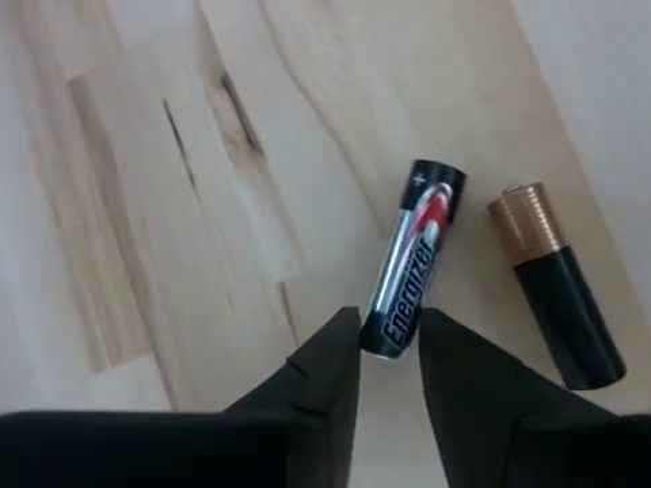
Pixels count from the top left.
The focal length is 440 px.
Which has the larger depth value, the spot at (35, 248) or the spot at (554, 297)? Tell me briefly.
Answer:
Probably the spot at (35, 248).
Which object, the spot at (64, 262) or the spot at (358, 298), has more distance to the camera? Tell me briefly.
Answer:
The spot at (64, 262) is the farther one.
Please tell me the depth of the spot at (516, 220) as seen from the camera. In inches, please. No need to be exact. Tell me briefly.
Answer:
Looks like 4 in.
How far back from the lens is the spot at (14, 259) (inches)? No need to be exact. Tell me briefly.
Answer:
Looks like 6 in.
i need the depth for the spot at (201, 240)
In inches, please. No need to be exact. Tell me briefly.
Answer:
Somewhere near 5 in.
How far would I have to move to get from the spot at (14, 259) to the spot at (554, 297) in a straight line (inches)? No need to be exact. Tell me briefly.
Answer:
Around 6 in.
